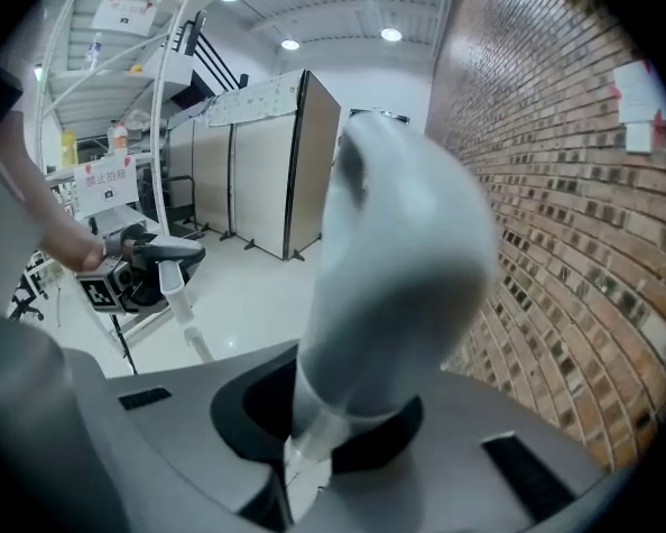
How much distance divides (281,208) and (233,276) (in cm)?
74.4

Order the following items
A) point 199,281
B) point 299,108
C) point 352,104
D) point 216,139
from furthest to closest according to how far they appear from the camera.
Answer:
point 352,104, point 216,139, point 199,281, point 299,108

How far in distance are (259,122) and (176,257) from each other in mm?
1705

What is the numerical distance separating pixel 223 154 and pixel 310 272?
163.9 centimetres

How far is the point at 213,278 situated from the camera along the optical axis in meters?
1.245

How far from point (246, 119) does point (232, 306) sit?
1720 mm

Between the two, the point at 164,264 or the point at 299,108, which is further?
the point at 299,108

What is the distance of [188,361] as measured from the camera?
66.5 cm

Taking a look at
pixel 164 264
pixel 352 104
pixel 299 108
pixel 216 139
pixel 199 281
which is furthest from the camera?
pixel 352 104

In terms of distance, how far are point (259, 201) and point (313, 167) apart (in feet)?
2.079

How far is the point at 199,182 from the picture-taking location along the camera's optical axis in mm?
1762

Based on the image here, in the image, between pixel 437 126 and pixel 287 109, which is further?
pixel 437 126

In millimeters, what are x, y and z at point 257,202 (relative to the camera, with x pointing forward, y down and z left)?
(1551, -647, 764)

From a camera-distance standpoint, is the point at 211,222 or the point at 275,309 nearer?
the point at 275,309

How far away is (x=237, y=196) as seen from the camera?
166.2 cm

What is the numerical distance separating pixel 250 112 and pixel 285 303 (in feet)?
5.833

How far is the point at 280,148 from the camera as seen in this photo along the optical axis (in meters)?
1.196

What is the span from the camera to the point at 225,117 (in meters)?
1.231

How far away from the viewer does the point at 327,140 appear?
5.135 feet

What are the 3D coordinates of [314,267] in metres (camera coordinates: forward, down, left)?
(1.709, 0.012, 0.188)

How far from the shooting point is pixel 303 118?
3.461 ft

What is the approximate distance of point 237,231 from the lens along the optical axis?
1900 mm

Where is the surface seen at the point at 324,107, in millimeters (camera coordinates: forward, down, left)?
(1239, -1517, 58)
